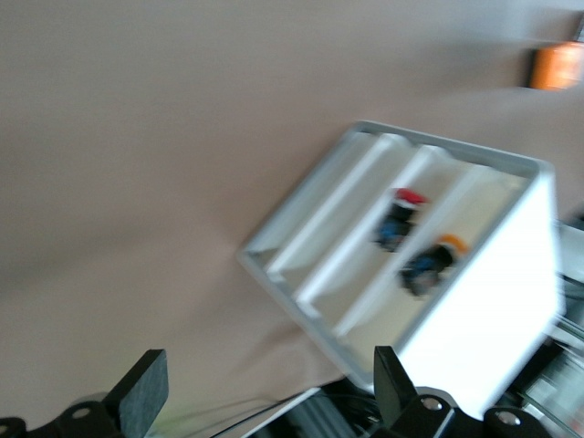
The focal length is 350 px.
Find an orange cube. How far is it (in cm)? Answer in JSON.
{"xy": [557, 66], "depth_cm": 70.7}
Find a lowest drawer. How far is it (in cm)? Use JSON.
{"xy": [319, 205], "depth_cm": 47.0}
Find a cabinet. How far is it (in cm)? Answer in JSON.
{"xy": [474, 310], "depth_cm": 38.4}
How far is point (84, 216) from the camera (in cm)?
40.4
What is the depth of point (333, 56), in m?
0.49
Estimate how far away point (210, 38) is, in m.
0.40
